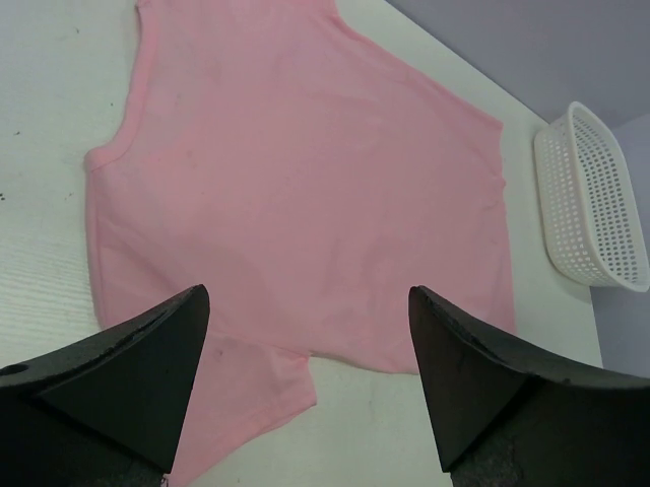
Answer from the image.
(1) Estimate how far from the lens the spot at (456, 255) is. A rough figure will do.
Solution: 0.56 metres
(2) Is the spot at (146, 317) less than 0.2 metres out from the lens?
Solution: yes
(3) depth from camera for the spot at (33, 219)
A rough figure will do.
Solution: 0.28 metres
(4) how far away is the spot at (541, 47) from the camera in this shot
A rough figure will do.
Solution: 0.68 metres
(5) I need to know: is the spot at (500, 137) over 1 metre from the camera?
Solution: no
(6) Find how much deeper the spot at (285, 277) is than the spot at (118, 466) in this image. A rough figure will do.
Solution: 0.31 metres
